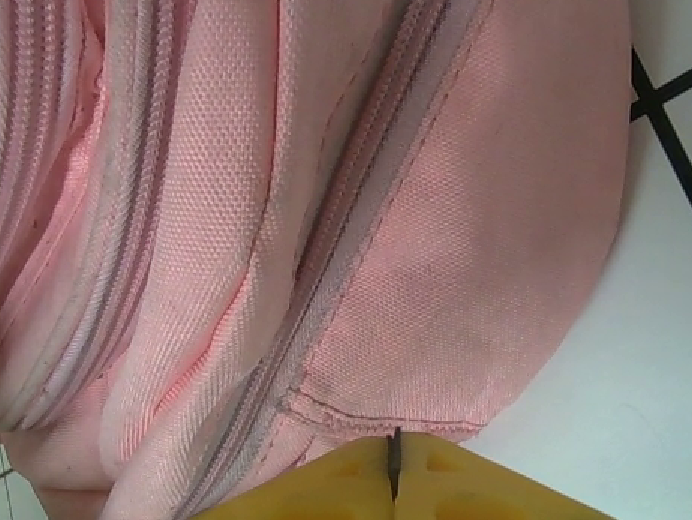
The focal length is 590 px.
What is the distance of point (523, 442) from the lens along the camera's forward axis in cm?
16.5

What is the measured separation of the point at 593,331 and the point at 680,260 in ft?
0.093

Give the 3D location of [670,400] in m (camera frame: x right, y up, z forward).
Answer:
(0.077, -0.034, 0.136)

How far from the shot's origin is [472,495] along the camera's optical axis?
2.78 inches

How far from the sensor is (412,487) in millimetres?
72

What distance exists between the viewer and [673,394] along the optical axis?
0.445 ft

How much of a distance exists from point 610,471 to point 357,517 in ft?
0.352

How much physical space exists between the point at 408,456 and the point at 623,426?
90mm

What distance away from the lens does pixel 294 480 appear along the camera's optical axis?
0.249 feet

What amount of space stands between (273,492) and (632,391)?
0.347ft

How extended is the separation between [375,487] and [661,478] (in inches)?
3.98

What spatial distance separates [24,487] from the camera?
0.502m

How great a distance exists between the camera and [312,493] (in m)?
0.072

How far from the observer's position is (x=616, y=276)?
0.471 feet

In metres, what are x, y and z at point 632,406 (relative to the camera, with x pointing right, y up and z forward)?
(0.071, -0.036, 0.142)

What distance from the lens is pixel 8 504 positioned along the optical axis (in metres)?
0.542

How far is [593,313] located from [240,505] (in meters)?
0.110

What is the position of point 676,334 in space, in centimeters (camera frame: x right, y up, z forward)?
(7.8, -1.8, 13.4)
